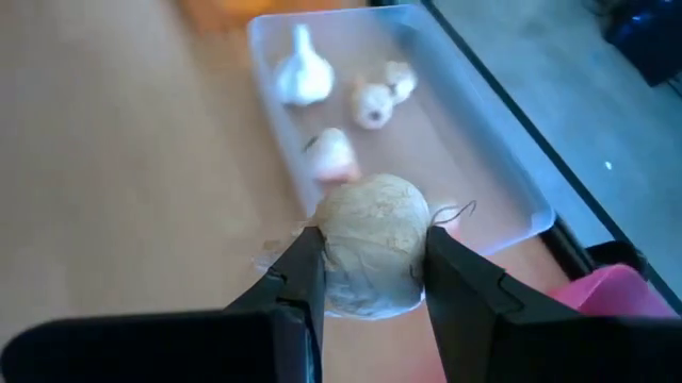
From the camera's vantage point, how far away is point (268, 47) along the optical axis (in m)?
0.319

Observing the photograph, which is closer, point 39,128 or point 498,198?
point 39,128

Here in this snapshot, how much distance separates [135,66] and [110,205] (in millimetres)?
142

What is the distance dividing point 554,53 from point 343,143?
2157 mm

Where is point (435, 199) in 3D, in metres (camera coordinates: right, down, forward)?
(0.090, 0.006, 0.335)

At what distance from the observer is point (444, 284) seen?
0.087 meters

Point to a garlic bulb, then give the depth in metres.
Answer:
(372, 239), 0.098 metres

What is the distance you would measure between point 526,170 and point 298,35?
242 millimetres

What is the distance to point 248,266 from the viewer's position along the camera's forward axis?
10.66 inches

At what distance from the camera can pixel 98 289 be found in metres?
0.238

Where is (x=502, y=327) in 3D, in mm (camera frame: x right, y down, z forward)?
(29, 24, 62)

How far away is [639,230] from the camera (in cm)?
150.0

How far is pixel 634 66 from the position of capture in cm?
208.8

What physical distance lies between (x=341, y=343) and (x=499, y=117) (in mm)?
260

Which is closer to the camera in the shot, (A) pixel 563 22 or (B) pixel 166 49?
(B) pixel 166 49

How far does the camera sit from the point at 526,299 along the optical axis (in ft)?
0.213

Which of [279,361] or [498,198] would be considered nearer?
[279,361]

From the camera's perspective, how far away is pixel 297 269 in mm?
78
